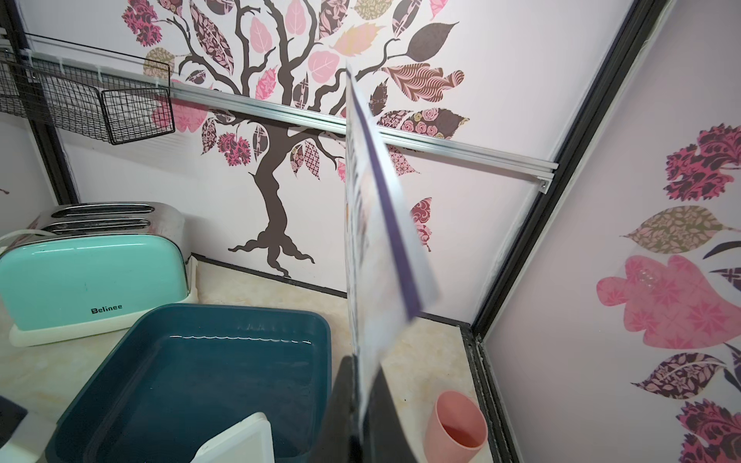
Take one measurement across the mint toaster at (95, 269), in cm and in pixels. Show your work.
Real size ~ 23.5 cm
Edge pixels: (83, 204), (107, 331)
Size in the image = sqrt((107 - 83)**2 + (331 - 204)**2) = 129 px
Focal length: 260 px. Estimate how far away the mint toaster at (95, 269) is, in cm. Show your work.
Distance = focal length * real size / size in the image = 260 * 23.5 / 129 = 47.4 cm
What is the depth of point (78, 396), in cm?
35.4
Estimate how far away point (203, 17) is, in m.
0.526
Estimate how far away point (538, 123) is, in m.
0.515
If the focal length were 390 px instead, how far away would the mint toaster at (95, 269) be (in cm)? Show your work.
Distance = focal length * real size / size in the image = 390 * 23.5 / 129 = 71.0 cm
